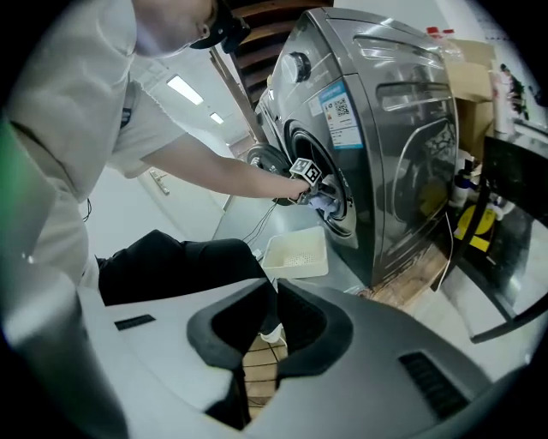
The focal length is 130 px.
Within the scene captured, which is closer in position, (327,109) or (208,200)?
(327,109)

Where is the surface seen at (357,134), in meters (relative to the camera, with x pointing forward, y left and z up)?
(0.166, -0.132, 0.131)

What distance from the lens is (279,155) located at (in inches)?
26.46

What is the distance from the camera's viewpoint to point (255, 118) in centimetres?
160.4

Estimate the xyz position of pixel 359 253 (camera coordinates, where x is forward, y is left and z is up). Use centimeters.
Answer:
(41.2, -30.7, -13.6)

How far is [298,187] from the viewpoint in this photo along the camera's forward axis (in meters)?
0.451

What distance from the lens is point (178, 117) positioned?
2025mm

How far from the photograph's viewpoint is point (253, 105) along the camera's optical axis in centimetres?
151.3

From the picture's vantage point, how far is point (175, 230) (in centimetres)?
115.2

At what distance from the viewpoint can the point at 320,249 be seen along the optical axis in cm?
77.0

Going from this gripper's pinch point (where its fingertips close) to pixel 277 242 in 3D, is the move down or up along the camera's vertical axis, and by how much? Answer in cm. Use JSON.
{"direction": "down", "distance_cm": 12.4}

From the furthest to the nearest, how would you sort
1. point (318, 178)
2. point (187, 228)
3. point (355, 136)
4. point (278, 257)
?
point (187, 228) → point (278, 257) → point (318, 178) → point (355, 136)

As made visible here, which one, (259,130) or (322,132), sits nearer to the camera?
(322,132)

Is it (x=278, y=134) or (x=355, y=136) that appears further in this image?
(x=278, y=134)

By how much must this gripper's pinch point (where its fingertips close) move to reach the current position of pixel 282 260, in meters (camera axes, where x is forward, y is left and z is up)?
(0.723, -0.055, -0.240)

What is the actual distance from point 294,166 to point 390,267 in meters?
0.548

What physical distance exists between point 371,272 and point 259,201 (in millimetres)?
1810

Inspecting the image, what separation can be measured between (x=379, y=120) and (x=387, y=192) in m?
0.142

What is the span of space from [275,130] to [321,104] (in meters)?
0.919

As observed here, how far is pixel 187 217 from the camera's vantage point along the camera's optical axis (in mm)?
1410

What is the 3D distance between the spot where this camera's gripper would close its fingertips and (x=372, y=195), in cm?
24.8

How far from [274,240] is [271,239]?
1.8 cm

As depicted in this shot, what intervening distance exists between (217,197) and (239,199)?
489 millimetres

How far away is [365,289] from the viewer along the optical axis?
479 millimetres

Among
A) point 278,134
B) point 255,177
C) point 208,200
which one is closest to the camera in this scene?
point 255,177

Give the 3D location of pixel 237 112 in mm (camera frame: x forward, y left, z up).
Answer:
(3585, 1261, 3491)

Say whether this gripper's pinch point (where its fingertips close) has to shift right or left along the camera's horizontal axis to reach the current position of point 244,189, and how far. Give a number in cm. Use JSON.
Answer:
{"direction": "left", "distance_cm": 8.2}
